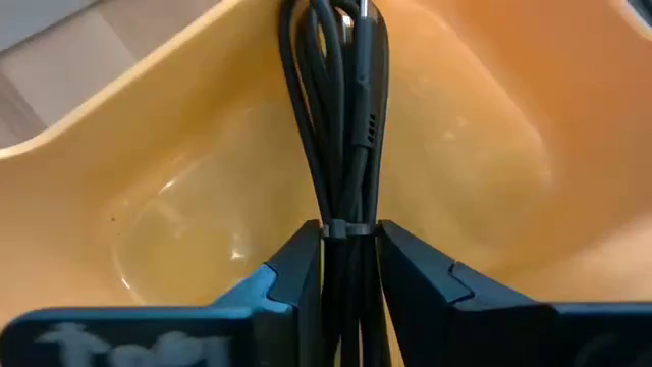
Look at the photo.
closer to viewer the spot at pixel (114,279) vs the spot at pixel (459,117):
The spot at pixel (114,279)
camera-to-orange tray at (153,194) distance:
0.131 m
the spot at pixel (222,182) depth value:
0.135 m
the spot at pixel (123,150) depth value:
0.109 m
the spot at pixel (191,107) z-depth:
0.116 m
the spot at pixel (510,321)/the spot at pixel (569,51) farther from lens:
The spot at pixel (569,51)
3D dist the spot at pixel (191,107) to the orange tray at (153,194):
0.040 m
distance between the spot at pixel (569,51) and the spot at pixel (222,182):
0.140 m
